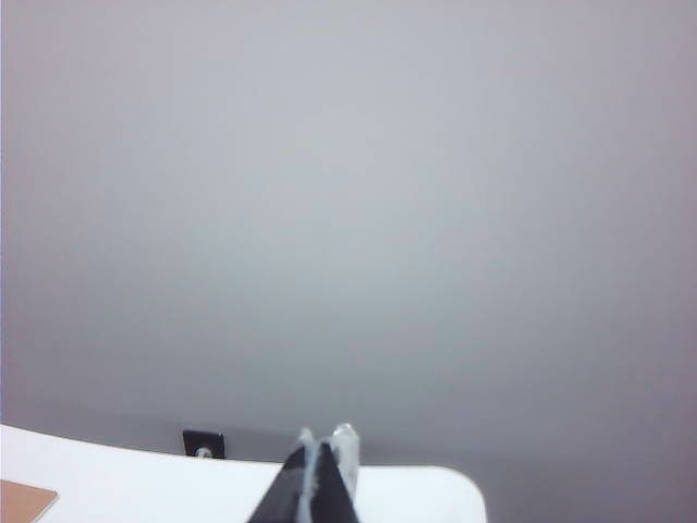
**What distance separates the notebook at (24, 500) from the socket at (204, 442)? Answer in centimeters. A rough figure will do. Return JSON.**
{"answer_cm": 53}

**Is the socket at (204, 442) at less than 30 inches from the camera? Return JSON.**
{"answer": false}

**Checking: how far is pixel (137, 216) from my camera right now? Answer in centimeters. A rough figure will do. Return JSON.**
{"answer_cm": 90}

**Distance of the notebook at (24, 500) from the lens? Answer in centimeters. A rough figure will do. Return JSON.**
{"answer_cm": 52}

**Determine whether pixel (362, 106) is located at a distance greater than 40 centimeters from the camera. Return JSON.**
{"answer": true}

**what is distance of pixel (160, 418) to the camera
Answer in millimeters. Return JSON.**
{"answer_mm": 1052}

